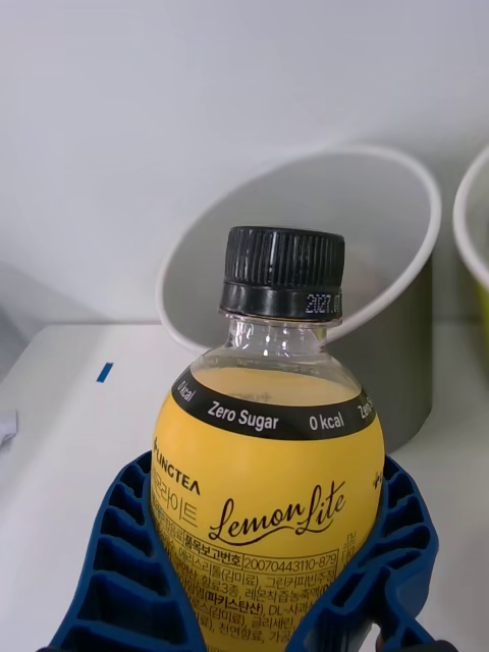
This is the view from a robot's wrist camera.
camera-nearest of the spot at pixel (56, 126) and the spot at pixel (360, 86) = The spot at pixel (360, 86)
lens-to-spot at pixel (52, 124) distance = 38.2 centimeters
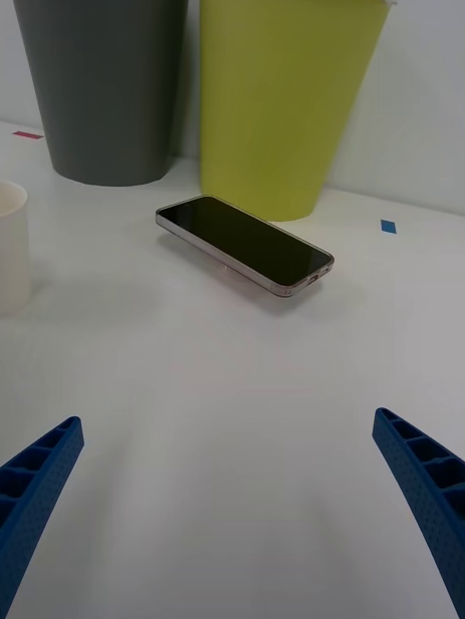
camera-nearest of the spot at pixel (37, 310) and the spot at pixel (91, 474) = The spot at pixel (91, 474)
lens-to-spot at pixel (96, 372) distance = 26.2 centimeters
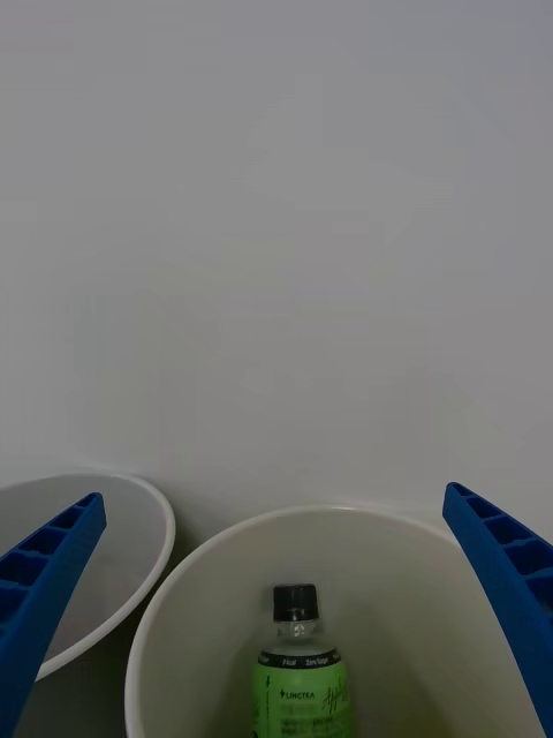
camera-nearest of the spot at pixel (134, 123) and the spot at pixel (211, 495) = The spot at pixel (134, 123)
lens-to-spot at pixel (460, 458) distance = 28.1 centimeters
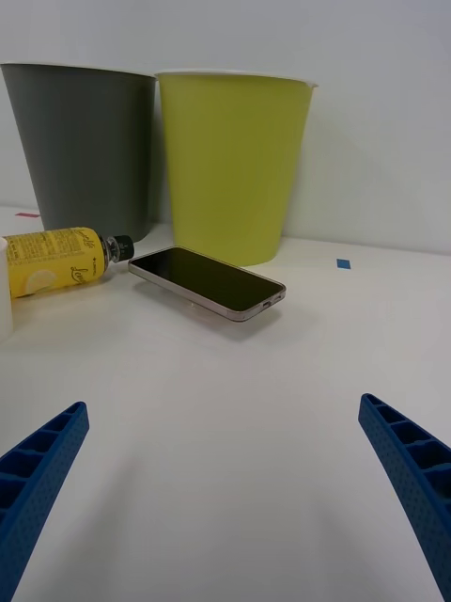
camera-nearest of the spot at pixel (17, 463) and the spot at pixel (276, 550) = The spot at pixel (17, 463)
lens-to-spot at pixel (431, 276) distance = 52.3 centimeters
